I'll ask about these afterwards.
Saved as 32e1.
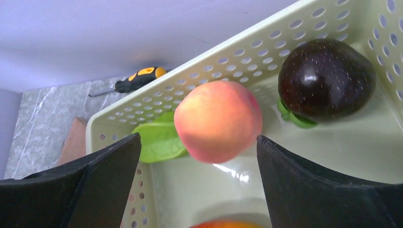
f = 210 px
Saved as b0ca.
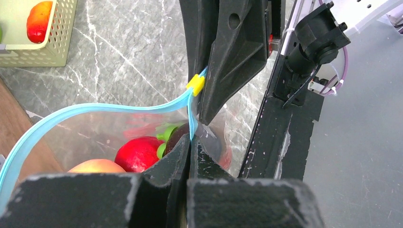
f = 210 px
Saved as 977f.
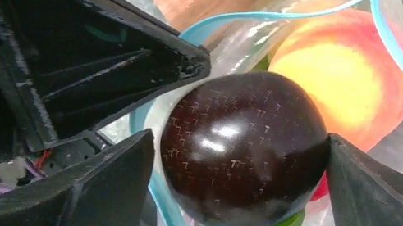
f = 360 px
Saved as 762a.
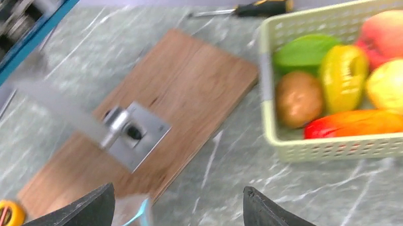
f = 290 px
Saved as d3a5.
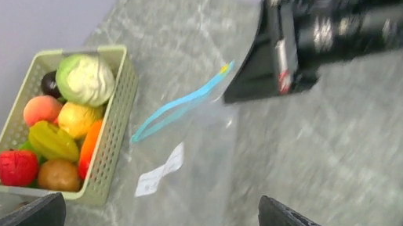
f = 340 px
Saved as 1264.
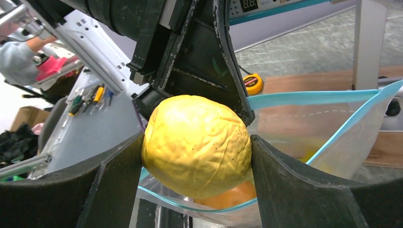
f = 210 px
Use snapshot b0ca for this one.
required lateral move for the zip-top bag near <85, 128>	left
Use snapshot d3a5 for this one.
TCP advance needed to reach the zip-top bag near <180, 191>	23.1 centimeters
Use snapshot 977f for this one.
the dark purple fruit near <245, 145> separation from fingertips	2.7 centimeters
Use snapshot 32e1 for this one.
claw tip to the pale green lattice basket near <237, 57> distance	7.3 centimeters
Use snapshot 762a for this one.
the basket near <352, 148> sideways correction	20.6 centimeters to the right
